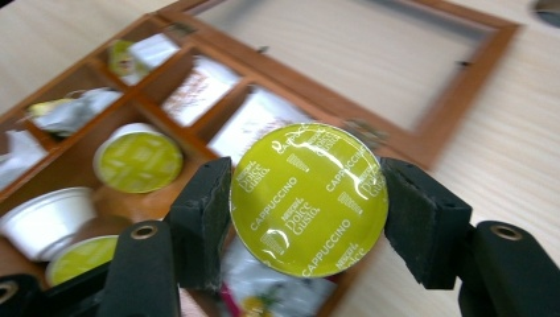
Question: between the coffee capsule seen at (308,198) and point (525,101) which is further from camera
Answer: Point (525,101).

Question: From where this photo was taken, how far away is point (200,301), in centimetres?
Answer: About 14.0 centimeters.

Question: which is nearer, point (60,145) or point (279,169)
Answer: Point (279,169).

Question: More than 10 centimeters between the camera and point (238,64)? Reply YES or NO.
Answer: YES.

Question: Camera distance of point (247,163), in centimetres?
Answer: About 8.6 centimeters.

